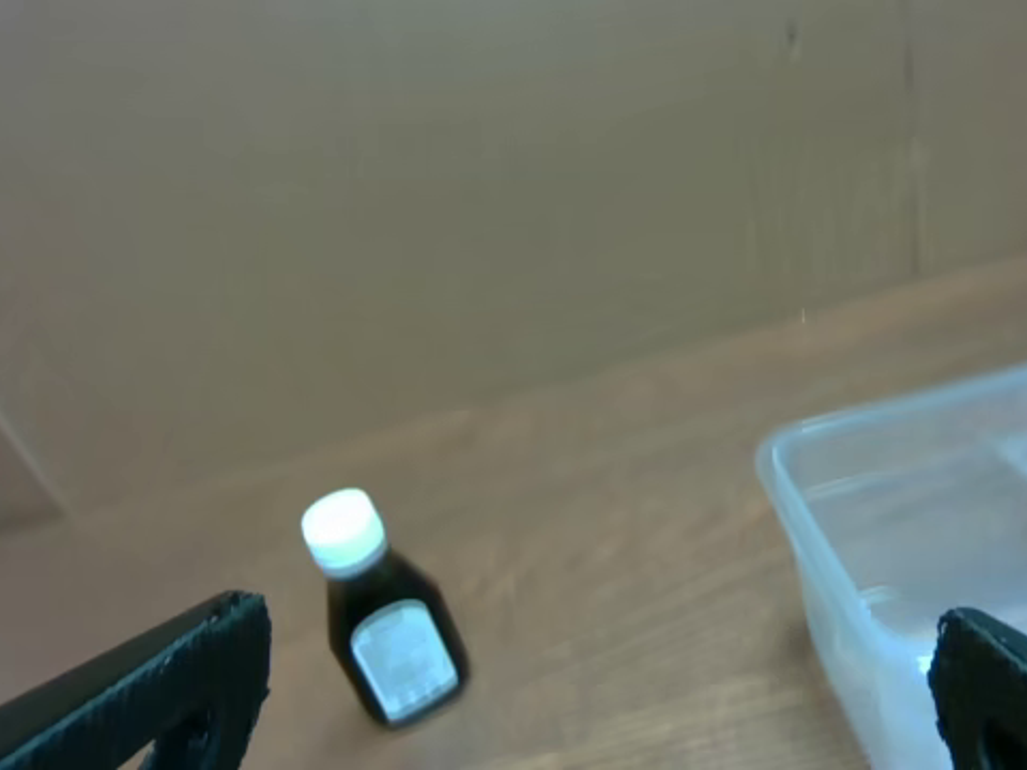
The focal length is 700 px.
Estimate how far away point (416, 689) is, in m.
0.32
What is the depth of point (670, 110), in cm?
55.1
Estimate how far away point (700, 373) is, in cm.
57.2
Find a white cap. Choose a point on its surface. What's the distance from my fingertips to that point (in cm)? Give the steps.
Where the fingertips would meet: pixel (593, 633), depth ≈ 9.5 cm
White cap: pixel (343, 525), depth ≈ 28.6 cm
Ahead = object depth - fingertip depth = 28.6 - 9.5 = 19.1 cm
Right of the fingertips ≈ -10.5 cm
Down from the fingertips ≈ 2.3 cm
Straight-line distance = sqrt(ahead^2 + right^2 + down^2) = sqrt(19.1^2 + (-10.5)^2 + 2.3^2) = 21.9 cm
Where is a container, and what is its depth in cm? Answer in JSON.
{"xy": [918, 482], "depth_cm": 31.7}
